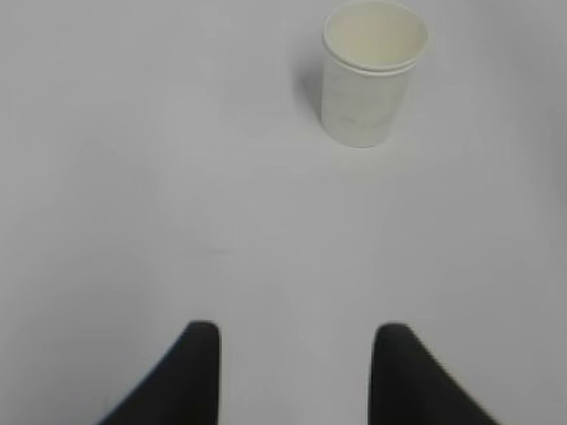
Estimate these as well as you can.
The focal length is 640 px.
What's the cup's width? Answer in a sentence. The real width of the cup is roughly 5.7 centimetres.
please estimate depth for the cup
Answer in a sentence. Along the camera's viewing axis, the cup is 45.6 centimetres out.
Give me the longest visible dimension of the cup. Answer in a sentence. A ruler laid along the cup would read about 10.1 centimetres.
